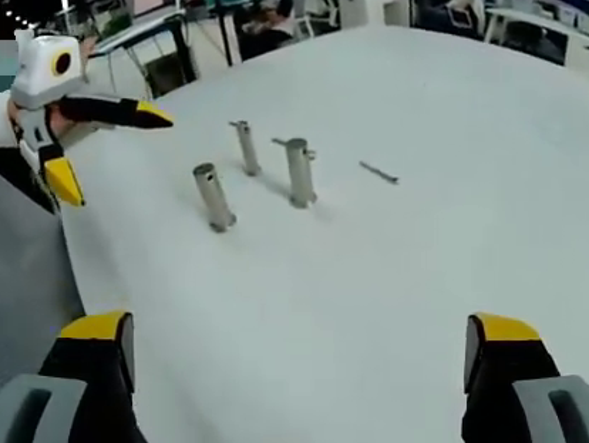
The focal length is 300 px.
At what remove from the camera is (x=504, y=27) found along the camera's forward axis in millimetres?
2447

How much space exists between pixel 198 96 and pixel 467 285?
0.577m

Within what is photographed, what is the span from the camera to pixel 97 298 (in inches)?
9.05

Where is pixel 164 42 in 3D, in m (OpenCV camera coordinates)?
(-0.909, -1.225, 1.687)

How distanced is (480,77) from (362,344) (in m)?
0.593

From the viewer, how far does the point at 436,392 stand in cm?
15.3

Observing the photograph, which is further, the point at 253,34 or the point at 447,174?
the point at 253,34

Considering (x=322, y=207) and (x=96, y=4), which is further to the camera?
(x=96, y=4)

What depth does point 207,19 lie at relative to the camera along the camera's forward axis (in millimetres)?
1828

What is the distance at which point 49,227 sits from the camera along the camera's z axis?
0.975 ft

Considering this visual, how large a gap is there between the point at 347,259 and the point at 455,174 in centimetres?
16.2

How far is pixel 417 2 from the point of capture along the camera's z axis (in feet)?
10.172

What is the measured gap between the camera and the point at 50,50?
175 mm

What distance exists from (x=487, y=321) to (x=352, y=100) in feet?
1.401

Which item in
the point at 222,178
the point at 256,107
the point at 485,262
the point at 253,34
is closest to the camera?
the point at 485,262

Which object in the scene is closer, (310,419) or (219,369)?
(310,419)

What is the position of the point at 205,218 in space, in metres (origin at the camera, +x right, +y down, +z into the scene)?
(-0.088, -0.002, 0.292)

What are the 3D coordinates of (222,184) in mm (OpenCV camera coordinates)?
(-80, -41, 331)

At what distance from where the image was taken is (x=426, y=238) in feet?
0.787

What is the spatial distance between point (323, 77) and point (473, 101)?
0.291 metres

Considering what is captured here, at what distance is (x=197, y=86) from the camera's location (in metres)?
0.617

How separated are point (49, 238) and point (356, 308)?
1.171 ft

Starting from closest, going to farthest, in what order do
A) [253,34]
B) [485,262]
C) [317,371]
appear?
[317,371] < [485,262] < [253,34]
